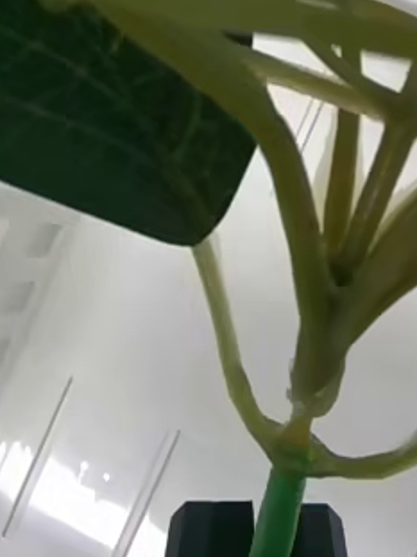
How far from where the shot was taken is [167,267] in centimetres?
30.2

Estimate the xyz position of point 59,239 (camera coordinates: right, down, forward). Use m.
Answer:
(-0.062, -0.017, 0.301)

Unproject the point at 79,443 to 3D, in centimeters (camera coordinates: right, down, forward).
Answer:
(-5.4, 6.8, 31.5)

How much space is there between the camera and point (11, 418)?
319mm

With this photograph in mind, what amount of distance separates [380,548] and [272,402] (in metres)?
0.072

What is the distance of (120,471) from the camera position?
31.3 cm

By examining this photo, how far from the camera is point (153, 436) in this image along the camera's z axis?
0.309 m

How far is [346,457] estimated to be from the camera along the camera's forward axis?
0.293m

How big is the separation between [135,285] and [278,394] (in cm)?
7.5

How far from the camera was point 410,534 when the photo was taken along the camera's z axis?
0.294 m

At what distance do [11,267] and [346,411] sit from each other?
14.5cm

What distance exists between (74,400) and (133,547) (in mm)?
65

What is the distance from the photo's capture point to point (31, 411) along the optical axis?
31.7cm

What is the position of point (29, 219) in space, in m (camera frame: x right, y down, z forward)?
(-0.067, -0.023, 0.270)

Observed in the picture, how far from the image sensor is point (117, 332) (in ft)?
1.010

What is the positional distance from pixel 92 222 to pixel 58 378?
0.222 feet

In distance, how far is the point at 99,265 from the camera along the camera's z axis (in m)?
0.307

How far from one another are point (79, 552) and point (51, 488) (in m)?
0.029
